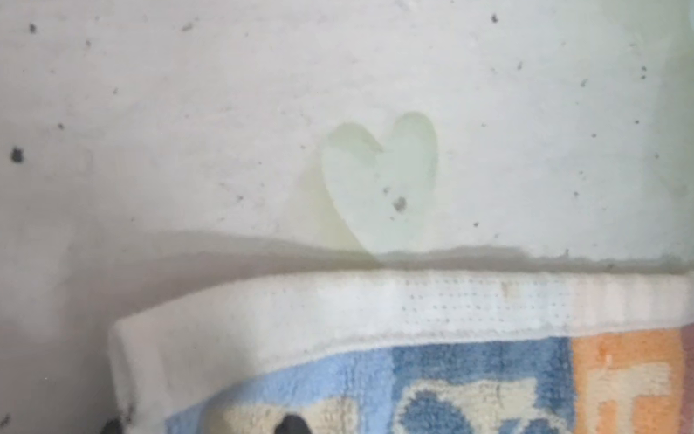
Give me the depth of the spot at pixel [264, 238]. Report lengths in mm. Roughly is fine.
Roughly 113 mm.
Under 74 mm from the camera, the spot at pixel [163, 154]?
no
The spot at pixel [319, 338] — depth, in mm? Roughly is fine.
121 mm, roughly.
